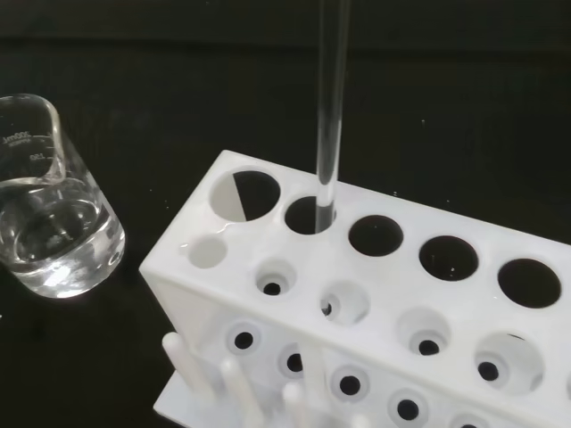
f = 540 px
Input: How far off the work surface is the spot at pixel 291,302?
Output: Approx. 9.0 centimeters.
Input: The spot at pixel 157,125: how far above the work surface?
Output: Approx. 0.0 centimeters.
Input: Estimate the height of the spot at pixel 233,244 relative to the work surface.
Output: Approx. 9.0 centimeters.
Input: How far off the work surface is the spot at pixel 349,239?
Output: Approx. 8.2 centimeters.
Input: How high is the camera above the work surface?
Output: Approx. 26.7 centimeters.
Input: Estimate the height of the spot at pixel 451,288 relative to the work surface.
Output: Approx. 9.1 centimeters.
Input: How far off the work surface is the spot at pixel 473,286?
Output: Approx. 9.1 centimeters.
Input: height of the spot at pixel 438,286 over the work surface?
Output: Approx. 9.1 centimeters.
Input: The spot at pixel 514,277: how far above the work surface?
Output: Approx. 8.3 centimeters.
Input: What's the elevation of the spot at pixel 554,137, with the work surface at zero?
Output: Approx. 0.0 centimeters.
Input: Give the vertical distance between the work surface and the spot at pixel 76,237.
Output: Approx. 3.4 centimeters.
